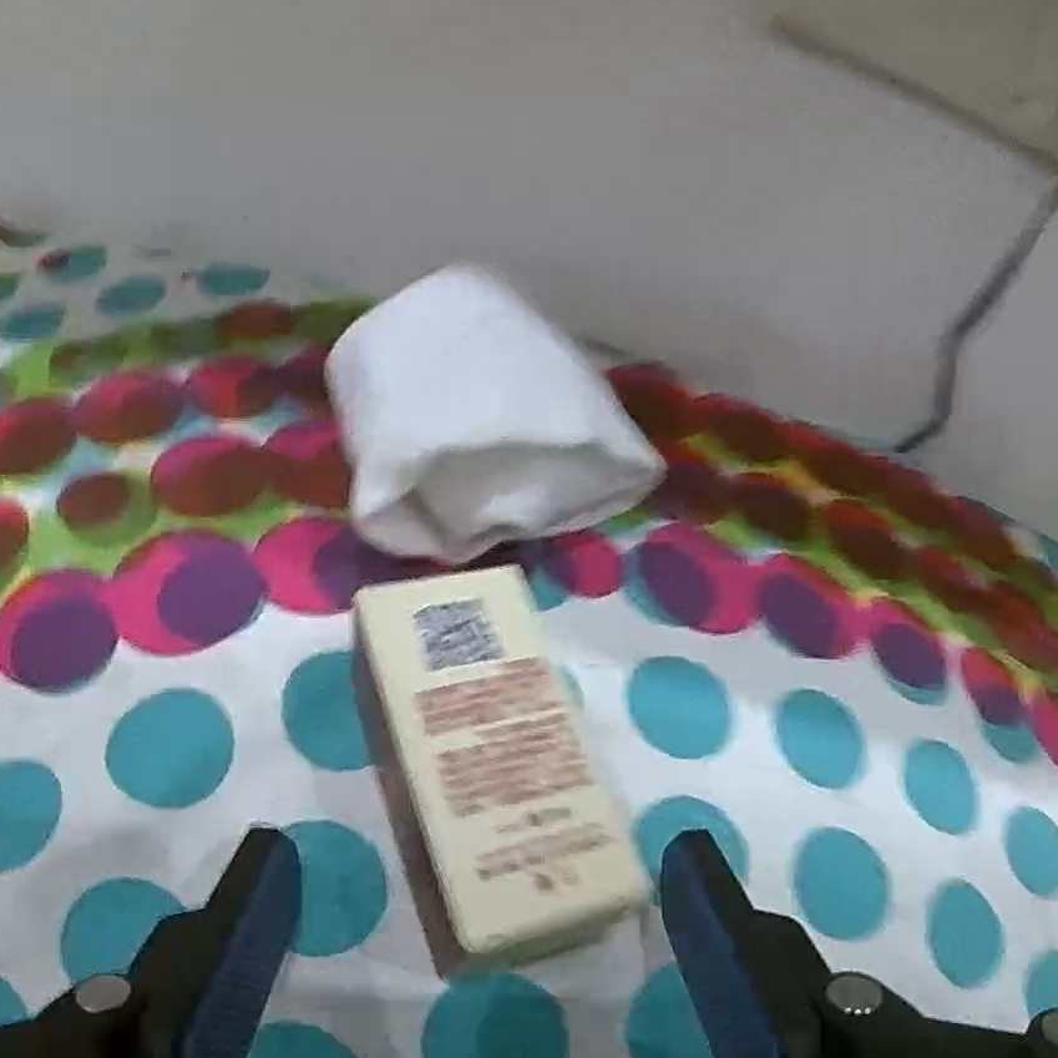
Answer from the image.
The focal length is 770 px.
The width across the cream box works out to 2.9 cm.
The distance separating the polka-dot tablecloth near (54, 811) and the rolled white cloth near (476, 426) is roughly 10.7 cm.
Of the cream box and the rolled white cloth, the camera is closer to the cream box.
